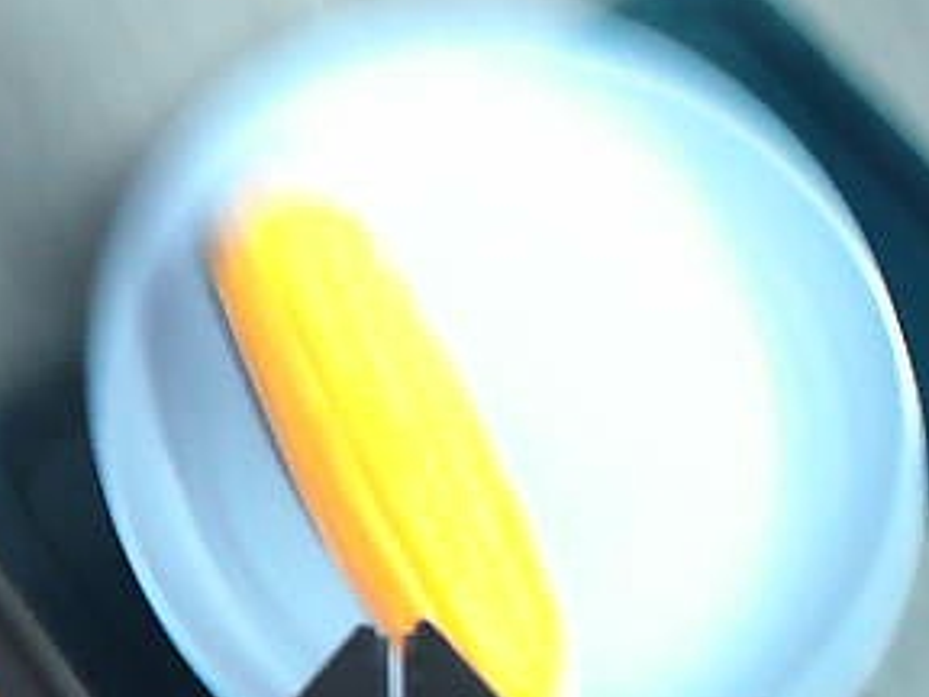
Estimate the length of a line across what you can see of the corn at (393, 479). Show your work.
True size ≈ 4.6 cm
Edges: (313, 517), (488, 435)
Size in pixels = √((488 - 313)² + (517 - 435)²) = 193 px
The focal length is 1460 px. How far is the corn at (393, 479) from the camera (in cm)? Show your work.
Distance from the camera = focal length × true size / size in pixels = 1460 × 4.6 / 193 = 34.8 cm
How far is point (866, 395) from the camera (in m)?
0.381
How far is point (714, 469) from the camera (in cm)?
38.8
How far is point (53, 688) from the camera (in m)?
0.355
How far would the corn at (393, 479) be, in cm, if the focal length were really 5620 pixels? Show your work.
Distance from the camera = focal length × true size / size in pixels = 5620 × 4.6 / 193 = 133.9 cm
